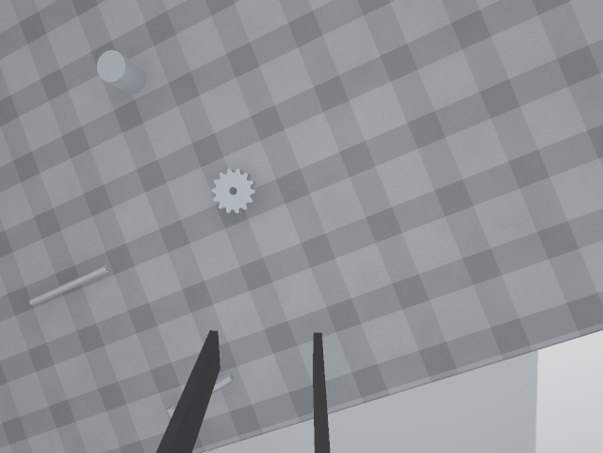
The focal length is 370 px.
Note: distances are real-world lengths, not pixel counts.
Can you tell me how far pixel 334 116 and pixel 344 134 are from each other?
14 millimetres

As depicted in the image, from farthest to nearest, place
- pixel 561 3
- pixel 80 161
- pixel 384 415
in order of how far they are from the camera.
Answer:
1. pixel 384 415
2. pixel 80 161
3. pixel 561 3

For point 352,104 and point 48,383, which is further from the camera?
point 48,383

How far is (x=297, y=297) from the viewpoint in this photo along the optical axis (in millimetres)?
265

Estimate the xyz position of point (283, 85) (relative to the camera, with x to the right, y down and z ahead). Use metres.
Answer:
(-0.013, -0.099, 0.261)

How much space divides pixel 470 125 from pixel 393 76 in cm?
6.0

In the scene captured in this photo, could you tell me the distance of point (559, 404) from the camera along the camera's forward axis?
110.3 cm

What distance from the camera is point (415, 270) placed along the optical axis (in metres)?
0.251

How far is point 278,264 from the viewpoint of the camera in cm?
26.7

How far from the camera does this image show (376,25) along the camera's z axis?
0.250m

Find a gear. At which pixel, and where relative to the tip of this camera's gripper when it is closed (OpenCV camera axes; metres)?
(228, 187), offset (-0.038, -0.075, 0.120)

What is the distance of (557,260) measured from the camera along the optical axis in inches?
9.32

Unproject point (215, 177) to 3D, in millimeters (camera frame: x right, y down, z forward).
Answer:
(-63, -36, 272)

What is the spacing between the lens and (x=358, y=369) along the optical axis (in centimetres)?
26.0

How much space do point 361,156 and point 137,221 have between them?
0.573ft

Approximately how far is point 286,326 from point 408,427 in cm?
112.7

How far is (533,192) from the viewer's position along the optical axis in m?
0.238
